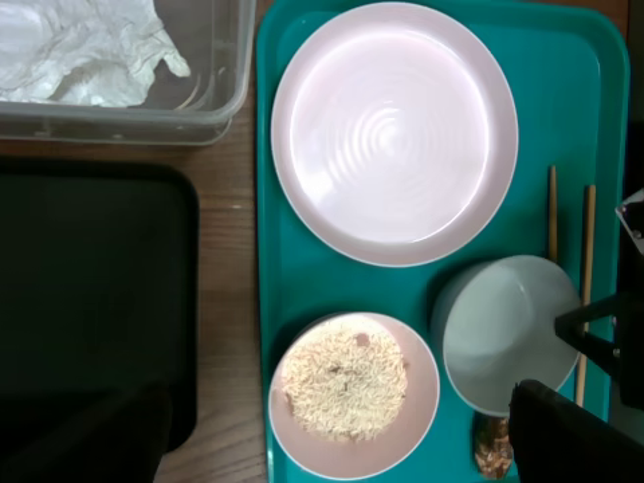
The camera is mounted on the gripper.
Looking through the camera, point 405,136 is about 0.325 m away.
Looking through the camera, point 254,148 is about 0.312 m away.
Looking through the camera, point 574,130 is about 0.356 m away.
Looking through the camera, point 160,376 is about 0.314 m away.
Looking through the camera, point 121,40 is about 0.274 m away.
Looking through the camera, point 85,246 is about 0.296 m away.
